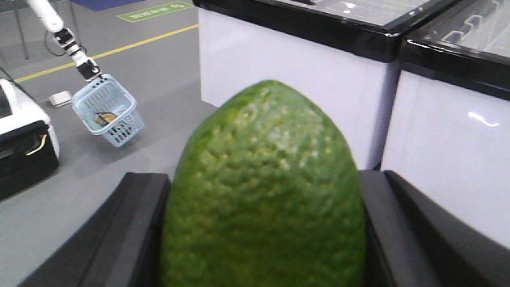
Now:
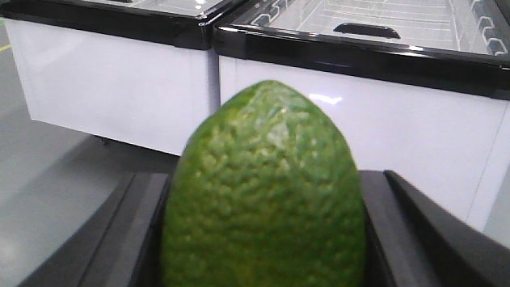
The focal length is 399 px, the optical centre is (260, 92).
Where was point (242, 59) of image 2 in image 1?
[429, 78]
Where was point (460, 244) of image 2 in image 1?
on the gripper
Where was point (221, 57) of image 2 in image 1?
[403, 72]
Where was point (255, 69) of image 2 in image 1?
[441, 91]
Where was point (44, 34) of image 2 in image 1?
[229, 26]
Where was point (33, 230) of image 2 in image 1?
hidden
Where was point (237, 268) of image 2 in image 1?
moved
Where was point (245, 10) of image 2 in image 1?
[436, 24]
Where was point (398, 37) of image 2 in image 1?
out of view
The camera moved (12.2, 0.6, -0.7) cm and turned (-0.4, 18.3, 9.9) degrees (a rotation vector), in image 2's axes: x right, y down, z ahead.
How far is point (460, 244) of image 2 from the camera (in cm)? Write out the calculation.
In image 1: it moves with the camera, so can't triangulate
Depth ≈ 7.9 cm
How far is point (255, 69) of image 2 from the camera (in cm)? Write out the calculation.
In image 1: (441, 91)
Lens distortion: small
Corrected for the turn = (441, 91) rotated by (0.4, -18.3, -9.9) degrees = (300, 70)
Parallax in x = 300 − 255 = 45 px
Pixels from centre = 300 − 260 = 40 px
Depth = (focal length × move right − pixels from centre × move ahead) ÷ parallax = (399 × 12.2 − 40 × (-0.7)) ÷ 45 = (4867.8 − (-28)) ÷ 45 = 4895.8 ÷ 45 = 108.8 cm
